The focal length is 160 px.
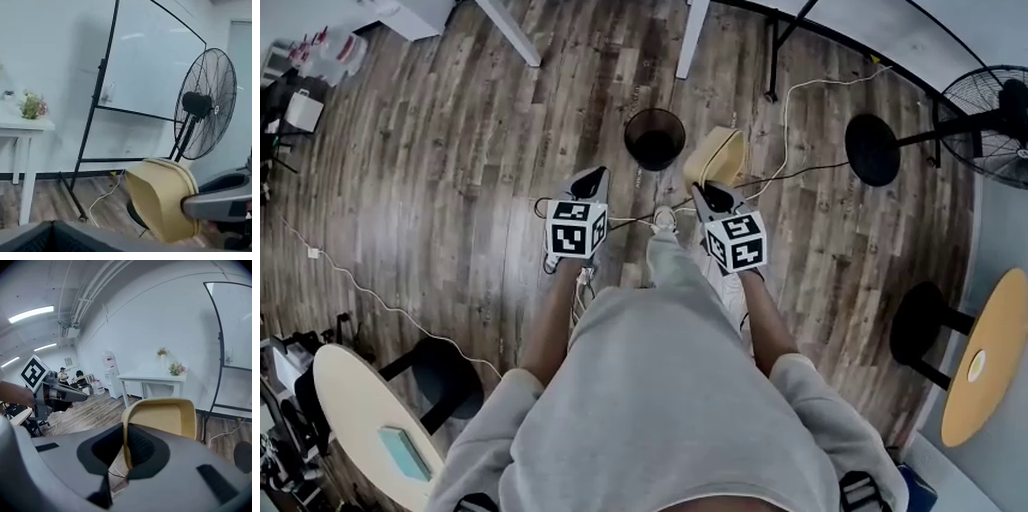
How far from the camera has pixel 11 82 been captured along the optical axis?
944 millimetres

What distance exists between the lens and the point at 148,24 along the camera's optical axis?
124.7cm

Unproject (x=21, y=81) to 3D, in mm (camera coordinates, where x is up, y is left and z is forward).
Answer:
(353, 727, 995)

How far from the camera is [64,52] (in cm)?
115.6

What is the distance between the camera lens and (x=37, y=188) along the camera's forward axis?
3.962 feet

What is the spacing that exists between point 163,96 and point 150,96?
176 mm

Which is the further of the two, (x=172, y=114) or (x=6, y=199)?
(x=172, y=114)

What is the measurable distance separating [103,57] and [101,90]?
0.444 m

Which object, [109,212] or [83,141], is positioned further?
[109,212]

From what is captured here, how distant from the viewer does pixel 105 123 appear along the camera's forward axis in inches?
63.57

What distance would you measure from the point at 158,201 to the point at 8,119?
66.7 centimetres

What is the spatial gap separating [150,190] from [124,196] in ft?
5.185

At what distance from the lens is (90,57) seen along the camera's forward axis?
1311mm

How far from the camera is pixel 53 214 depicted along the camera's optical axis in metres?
1.018

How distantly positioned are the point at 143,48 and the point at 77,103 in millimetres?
690

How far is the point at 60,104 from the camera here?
125.5cm

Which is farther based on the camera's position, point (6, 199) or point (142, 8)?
point (142, 8)

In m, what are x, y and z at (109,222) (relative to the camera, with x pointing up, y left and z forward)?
(-0.779, 0.083, 1.206)

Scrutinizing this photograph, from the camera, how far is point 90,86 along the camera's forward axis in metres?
1.391

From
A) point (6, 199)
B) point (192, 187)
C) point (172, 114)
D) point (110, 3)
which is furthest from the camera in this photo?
point (172, 114)

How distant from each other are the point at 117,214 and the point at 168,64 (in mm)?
1381

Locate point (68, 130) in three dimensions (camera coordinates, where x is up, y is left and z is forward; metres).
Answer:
(-0.038, 0.500, 1.387)

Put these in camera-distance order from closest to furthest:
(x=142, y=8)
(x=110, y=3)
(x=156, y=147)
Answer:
(x=142, y=8) < (x=110, y=3) < (x=156, y=147)
